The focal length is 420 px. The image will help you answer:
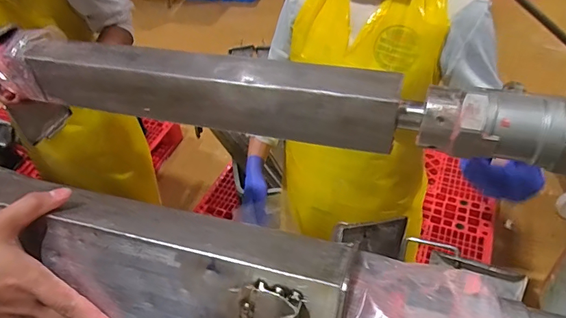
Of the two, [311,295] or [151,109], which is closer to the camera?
[311,295]

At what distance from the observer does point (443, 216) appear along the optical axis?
1756 mm

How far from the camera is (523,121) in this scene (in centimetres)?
46.8

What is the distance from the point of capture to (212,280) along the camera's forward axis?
0.317 m

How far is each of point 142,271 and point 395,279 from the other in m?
0.200

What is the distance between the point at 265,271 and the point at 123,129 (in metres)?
1.007

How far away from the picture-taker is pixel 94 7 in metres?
0.931

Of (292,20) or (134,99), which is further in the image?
(292,20)

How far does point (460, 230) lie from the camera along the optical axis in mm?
1698

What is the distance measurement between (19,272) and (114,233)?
0.278ft

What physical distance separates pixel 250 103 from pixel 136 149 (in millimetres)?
832

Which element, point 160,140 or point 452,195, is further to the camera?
point 160,140

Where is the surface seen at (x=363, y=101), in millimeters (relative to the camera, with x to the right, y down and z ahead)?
(93, -67, 498)

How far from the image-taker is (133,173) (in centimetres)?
130.5

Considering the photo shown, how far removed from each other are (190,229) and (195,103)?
0.905ft

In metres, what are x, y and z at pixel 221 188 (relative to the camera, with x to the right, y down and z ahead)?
(-0.283, 0.137, 1.881)

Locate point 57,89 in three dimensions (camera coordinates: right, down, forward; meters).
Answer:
(-0.358, -0.110, 0.635)

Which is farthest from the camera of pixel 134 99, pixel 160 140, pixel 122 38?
pixel 160 140

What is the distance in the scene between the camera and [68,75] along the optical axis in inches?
24.40

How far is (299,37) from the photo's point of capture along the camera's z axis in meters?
0.858

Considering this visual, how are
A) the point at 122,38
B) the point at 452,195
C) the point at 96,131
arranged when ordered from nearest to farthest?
the point at 122,38 → the point at 96,131 → the point at 452,195

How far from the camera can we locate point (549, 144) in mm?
462

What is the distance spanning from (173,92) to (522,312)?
1.550ft
